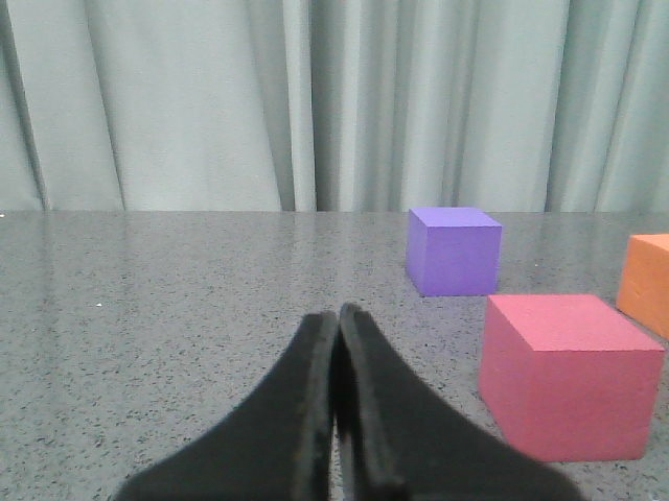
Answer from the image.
To crop this photo so the pink-red cube near (570, 372) is cut out but the purple cube near (452, 252) stays in, which side should be trimmed: left or right? Right
If you stood facing the lens, would the purple cube near (452, 252) be on your right compared to the orange cube near (648, 283)? Yes
With view-space z negative in front of the camera, would the purple cube near (452, 252) or the pink-red cube near (570, 372) have a z of greater magnitude? Answer the pink-red cube near (570, 372) or the purple cube near (452, 252). The purple cube
